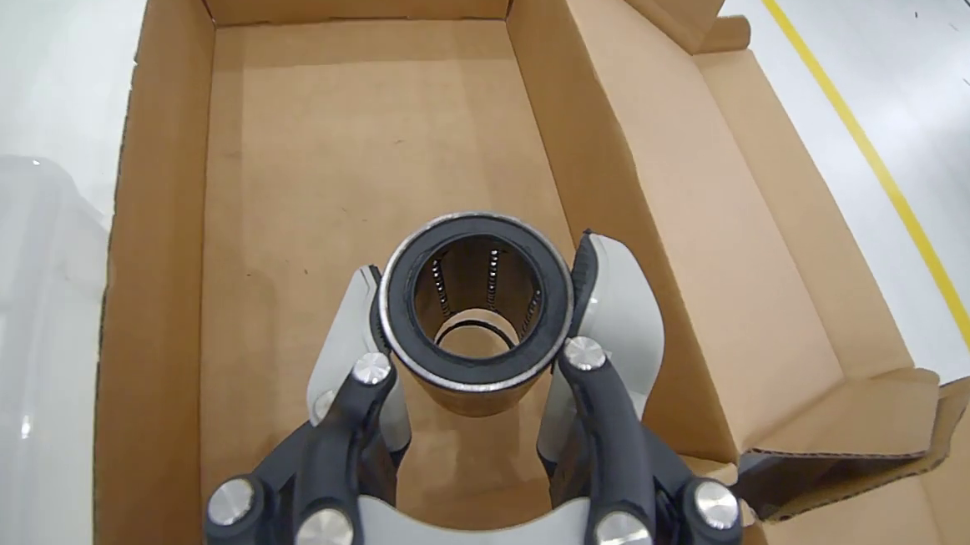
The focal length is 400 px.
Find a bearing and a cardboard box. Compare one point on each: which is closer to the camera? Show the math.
Bearing: at (407, 321), depth ≈ 10.3 cm
Cardboard box: at (374, 134), depth ≈ 24.6 cm
Compare the depths: 10.3 < 24.6
Closer to the camera: bearing
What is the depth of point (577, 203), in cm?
23.3
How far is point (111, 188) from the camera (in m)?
0.213
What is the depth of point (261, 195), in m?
0.220
